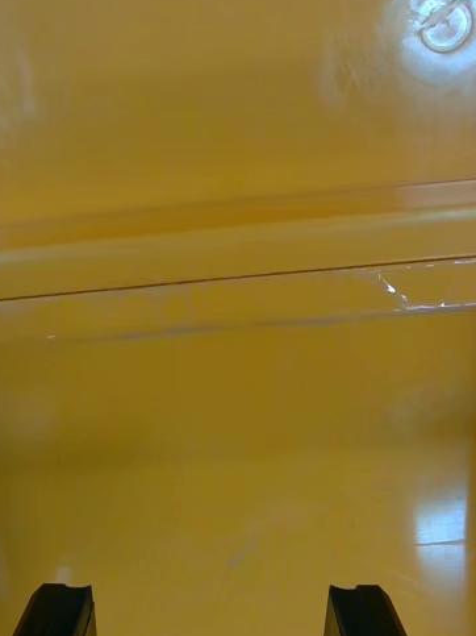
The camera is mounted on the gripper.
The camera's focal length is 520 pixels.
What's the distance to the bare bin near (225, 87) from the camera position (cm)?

20.6

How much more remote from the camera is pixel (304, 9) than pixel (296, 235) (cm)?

4.4

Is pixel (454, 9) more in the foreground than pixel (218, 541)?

Yes.

